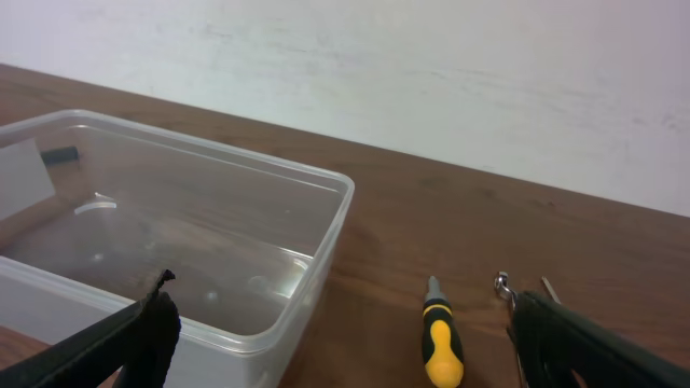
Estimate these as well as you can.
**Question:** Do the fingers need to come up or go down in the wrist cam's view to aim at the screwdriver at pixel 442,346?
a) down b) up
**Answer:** a

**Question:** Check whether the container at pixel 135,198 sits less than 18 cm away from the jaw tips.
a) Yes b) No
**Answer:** b

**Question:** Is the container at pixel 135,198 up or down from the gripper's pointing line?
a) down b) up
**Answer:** a

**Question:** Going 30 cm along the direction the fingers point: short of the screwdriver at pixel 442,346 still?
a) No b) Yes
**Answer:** a

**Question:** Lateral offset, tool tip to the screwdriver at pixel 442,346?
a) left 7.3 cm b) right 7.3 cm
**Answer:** b

